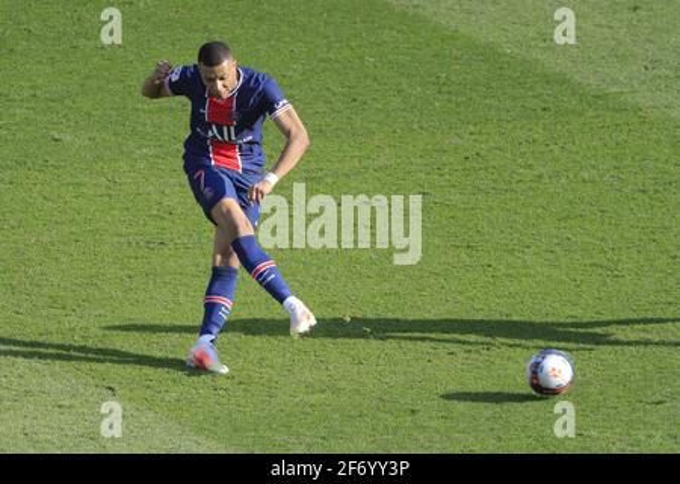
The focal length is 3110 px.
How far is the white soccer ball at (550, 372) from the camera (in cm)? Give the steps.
Endpoints: (527, 371), (574, 371)
Actual size ~ 28.4 cm
Size in pixels = 574 - 527 = 47 px
Depth = focal length * actual size / size in pixels = 3110 * 28.4 / 47 = 1879.2 cm
